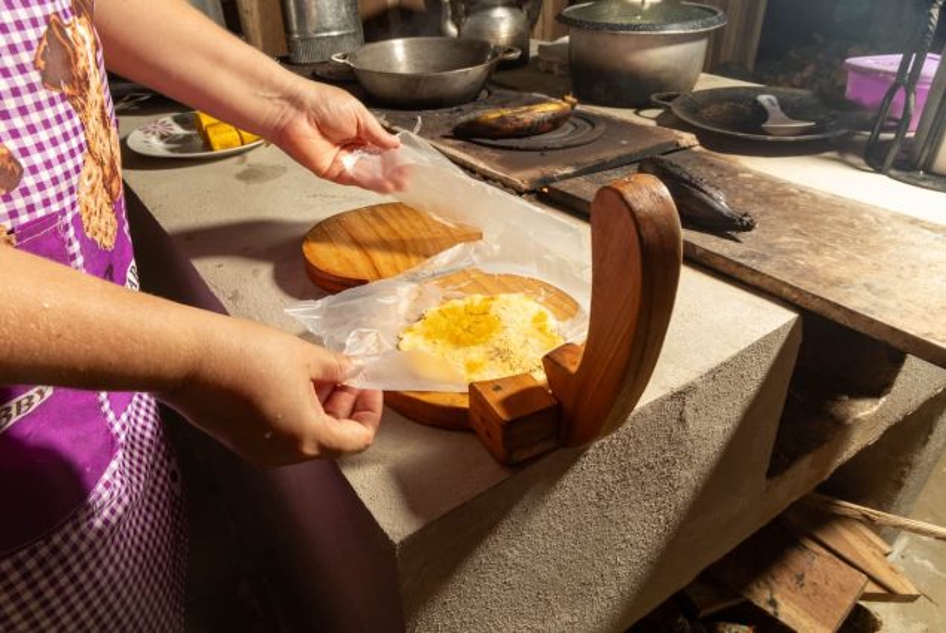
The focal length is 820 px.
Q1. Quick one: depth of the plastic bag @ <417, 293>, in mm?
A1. It's roughly 835 millimeters from the lens.

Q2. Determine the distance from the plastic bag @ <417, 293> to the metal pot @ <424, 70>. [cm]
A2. Estimated: 77.2 centimeters.

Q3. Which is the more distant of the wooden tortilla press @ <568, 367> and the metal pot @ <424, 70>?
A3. The metal pot sits farther back.

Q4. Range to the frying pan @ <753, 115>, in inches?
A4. Estimated at 54.3 inches.

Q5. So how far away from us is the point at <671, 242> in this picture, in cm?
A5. About 59.4 centimeters from the camera.

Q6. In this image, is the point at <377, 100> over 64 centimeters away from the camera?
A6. yes

